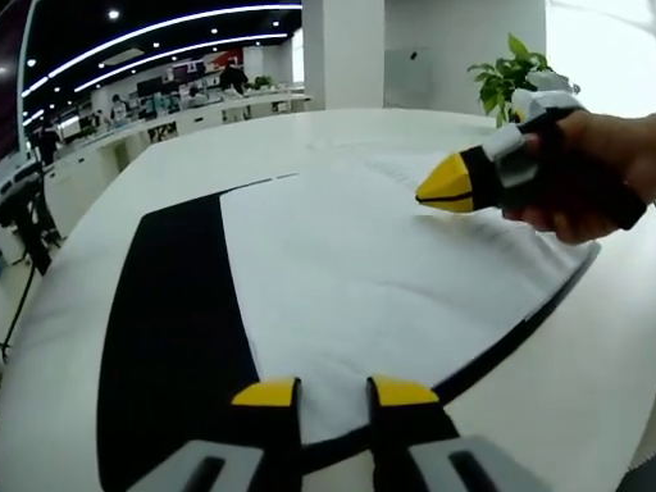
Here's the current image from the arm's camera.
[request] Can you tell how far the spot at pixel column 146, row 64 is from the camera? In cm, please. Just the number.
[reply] 428.8
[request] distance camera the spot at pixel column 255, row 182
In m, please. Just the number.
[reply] 0.343
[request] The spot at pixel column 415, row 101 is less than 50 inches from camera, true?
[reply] Nope
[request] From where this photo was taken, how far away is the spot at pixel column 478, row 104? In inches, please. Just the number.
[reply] 86.4
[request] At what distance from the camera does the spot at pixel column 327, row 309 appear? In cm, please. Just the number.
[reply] 15.9
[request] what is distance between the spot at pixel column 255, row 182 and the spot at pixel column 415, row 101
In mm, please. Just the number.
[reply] 3355
